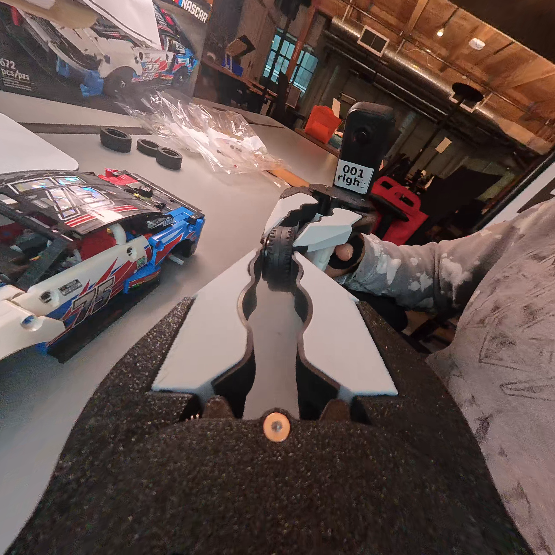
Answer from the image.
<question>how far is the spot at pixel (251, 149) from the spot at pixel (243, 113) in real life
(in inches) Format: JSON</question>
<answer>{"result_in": 29.5}</answer>
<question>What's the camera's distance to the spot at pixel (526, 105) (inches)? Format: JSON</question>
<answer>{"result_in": 176.9}</answer>
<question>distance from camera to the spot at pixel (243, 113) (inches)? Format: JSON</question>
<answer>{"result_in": 46.0}</answer>
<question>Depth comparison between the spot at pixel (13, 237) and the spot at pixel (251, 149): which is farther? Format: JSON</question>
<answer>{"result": "spot at pixel (251, 149)"}</answer>
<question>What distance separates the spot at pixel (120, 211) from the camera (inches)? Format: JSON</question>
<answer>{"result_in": 7.1}</answer>
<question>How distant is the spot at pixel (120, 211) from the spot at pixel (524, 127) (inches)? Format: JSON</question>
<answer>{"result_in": 287.0}</answer>
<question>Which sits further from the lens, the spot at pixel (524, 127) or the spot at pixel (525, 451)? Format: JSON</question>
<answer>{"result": "spot at pixel (524, 127)"}</answer>
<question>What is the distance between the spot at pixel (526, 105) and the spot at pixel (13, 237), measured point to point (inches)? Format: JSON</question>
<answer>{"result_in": 290.8}</answer>
